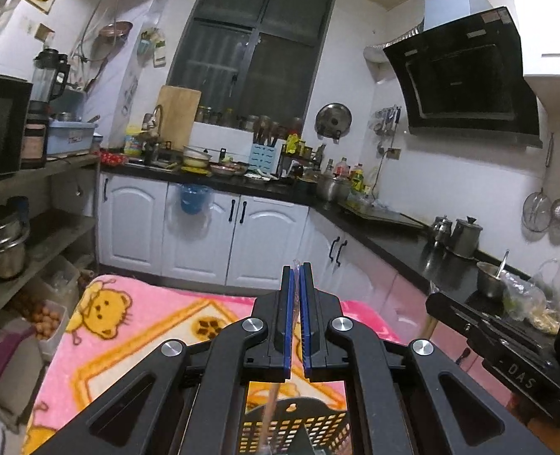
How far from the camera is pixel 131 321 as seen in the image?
1.512 ft

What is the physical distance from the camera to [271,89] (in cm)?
183.0

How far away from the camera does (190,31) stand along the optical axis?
1552 millimetres

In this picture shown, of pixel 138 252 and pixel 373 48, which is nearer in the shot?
pixel 138 252

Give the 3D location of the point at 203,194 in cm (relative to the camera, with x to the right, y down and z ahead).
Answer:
(-38.7, -16.5, 126.3)

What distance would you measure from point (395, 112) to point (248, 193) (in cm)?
121.2

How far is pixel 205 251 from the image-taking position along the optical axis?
145.6 cm

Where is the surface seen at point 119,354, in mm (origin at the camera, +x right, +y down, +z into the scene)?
(-300, 239, 367)

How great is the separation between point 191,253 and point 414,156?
149.0cm

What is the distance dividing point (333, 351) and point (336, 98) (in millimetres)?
2118

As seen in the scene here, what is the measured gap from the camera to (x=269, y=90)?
72.07 inches

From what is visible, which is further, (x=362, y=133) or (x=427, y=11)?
(x=362, y=133)

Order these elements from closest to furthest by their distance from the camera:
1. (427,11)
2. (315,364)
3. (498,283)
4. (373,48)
(315,364)
(498,283)
(427,11)
(373,48)

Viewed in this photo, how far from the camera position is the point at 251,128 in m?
1.835

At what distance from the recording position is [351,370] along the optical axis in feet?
0.213

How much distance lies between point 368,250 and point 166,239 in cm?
108.0

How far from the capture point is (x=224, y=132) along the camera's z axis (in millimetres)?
1765
